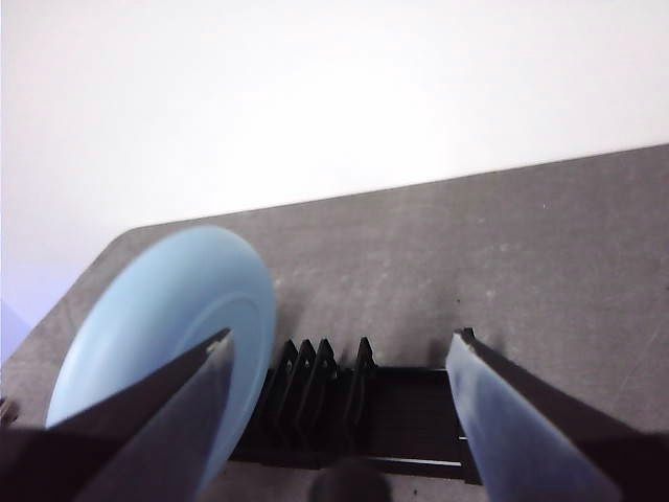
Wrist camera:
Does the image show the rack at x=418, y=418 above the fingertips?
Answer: No.
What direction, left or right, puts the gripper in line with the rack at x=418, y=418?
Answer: Right.
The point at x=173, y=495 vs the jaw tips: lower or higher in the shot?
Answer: Lower.
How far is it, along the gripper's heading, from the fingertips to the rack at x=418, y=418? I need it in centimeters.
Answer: Approximately 28.1 cm.
